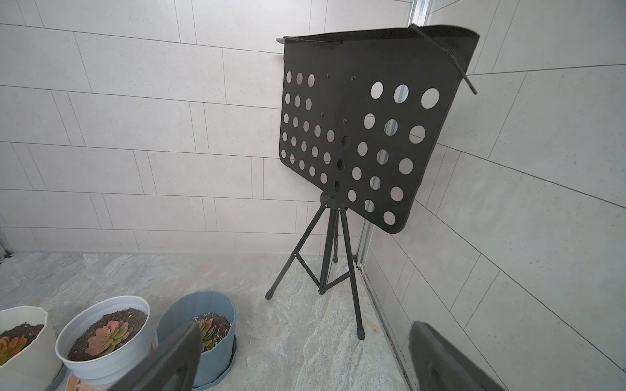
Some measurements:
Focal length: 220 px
<question>What's the approach distance from the fingertips to the black music stand at <370, 84>? Roughly is fine. Tell me briefly.</question>
<answer>Looks like 339 mm.</answer>
<question>From the camera's perspective on the wrist, up or down to point at the black music stand at <370, 84>? Tell me briefly.</question>
<answer>Up.</answer>
<question>How far is the black music stand at <370, 84> displaced sideways from the gripper fingers? Roughly is fine. Answer in a sentence.</question>
<answer>That's 105 mm right.</answer>
